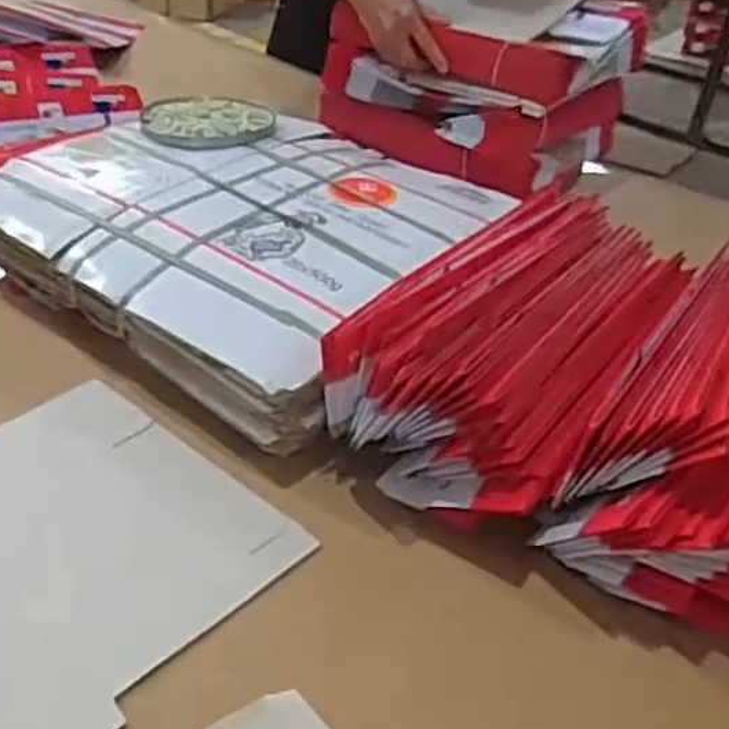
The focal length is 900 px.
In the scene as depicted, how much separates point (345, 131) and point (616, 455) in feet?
2.58

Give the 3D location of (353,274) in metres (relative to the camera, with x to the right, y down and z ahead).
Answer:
(-0.011, -0.085, 0.856)

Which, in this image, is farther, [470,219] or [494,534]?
[470,219]

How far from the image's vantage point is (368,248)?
0.89 metres

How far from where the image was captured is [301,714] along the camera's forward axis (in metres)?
0.59

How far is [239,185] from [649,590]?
0.59m

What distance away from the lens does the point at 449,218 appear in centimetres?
95.1

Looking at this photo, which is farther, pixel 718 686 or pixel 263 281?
pixel 263 281

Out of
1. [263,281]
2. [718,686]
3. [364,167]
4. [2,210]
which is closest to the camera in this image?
[718,686]

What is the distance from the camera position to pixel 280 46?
1770 mm

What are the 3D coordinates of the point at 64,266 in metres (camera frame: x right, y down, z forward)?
(-0.304, -0.099, 0.888)

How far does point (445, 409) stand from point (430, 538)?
11.3cm

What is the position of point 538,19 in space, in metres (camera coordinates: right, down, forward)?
(0.244, -0.488, 1.294)

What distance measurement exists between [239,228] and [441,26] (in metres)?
0.44

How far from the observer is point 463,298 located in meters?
0.76

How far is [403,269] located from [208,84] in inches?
37.88

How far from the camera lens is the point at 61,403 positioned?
0.80 metres

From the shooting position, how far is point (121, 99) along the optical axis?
1357 millimetres

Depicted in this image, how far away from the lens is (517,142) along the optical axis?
3.759 feet

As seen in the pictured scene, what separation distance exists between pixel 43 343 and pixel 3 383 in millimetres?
65

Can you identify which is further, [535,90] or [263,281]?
[535,90]

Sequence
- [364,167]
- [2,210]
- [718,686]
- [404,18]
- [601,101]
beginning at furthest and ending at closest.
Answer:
1. [601,101]
2. [404,18]
3. [364,167]
4. [2,210]
5. [718,686]

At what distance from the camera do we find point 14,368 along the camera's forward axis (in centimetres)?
99.3
